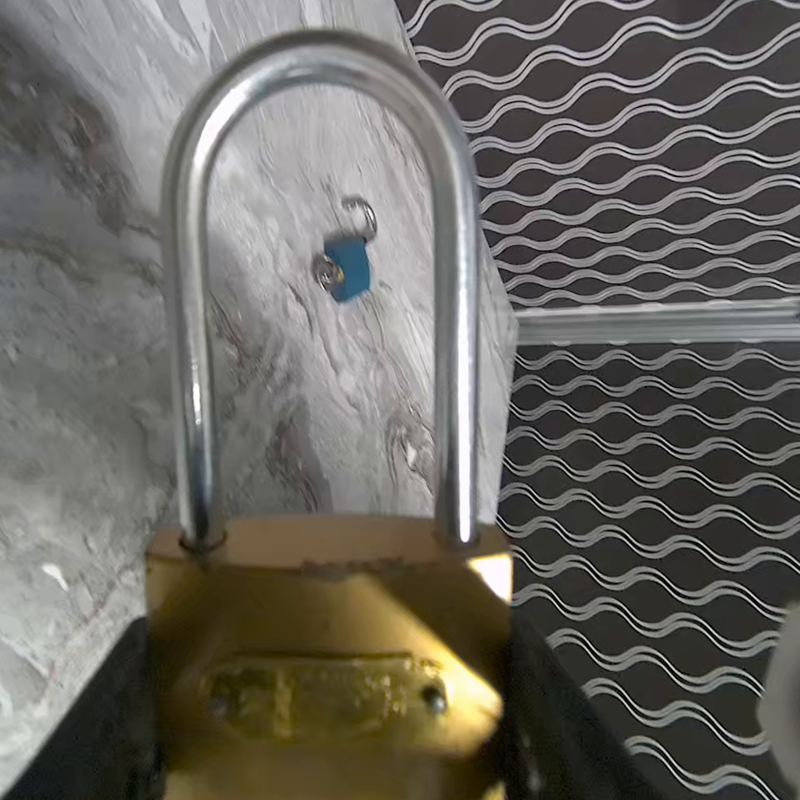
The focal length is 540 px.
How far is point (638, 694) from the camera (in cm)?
60.0
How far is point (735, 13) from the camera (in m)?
0.459
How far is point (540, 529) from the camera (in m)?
0.735
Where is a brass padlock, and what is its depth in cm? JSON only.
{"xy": [364, 682], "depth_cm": 7.0}
